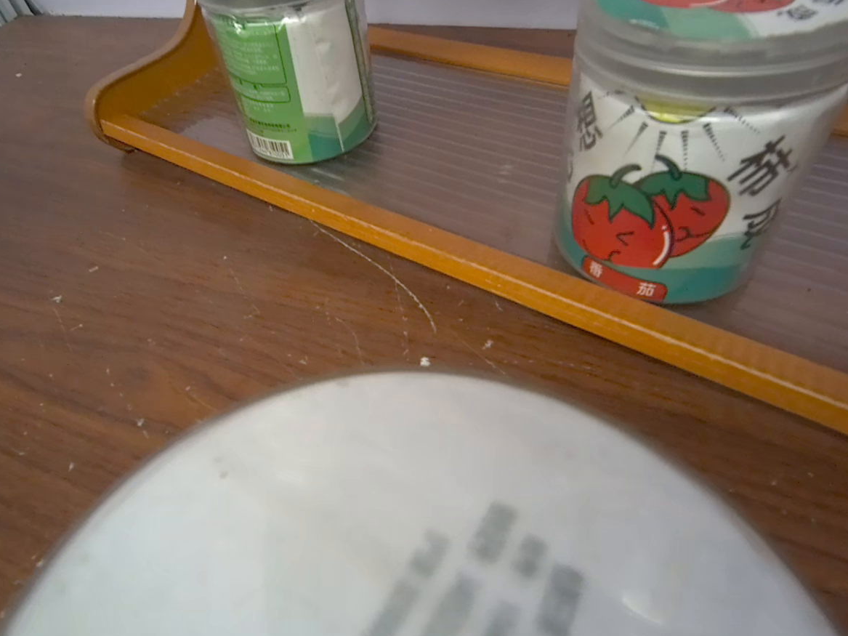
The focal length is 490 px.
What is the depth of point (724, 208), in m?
0.16
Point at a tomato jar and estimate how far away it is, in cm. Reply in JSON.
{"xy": [729, 41], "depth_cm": 13.1}
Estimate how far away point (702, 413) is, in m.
0.18
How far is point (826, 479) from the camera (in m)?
0.16
